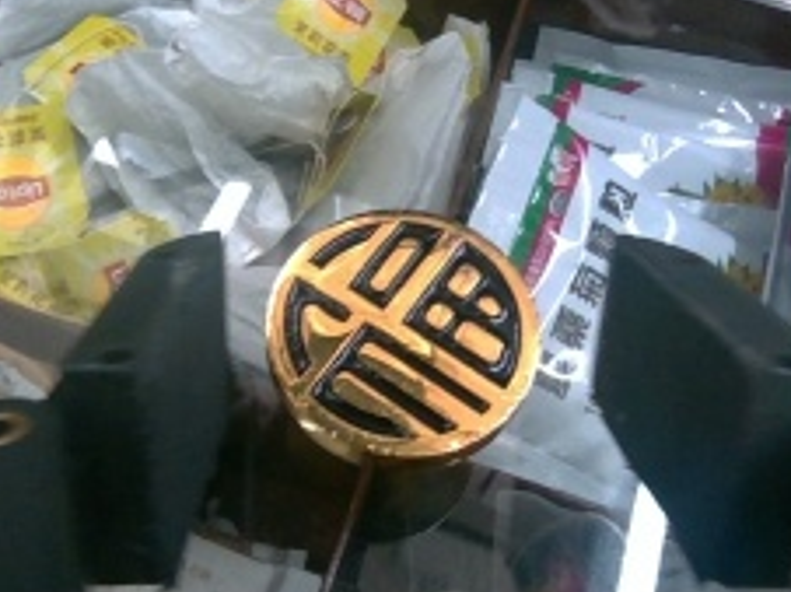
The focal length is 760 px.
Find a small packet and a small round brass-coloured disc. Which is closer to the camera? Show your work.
Small packet: pixel (5, 152), depth ≈ 16.2 cm
Small round brass-coloured disc: pixel (400, 331), depth ≈ 9.1 cm
Depths: 9.1 < 16.2
Closer: small round brass-coloured disc
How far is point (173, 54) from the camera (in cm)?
15.0
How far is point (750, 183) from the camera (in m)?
0.168
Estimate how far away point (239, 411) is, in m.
0.128
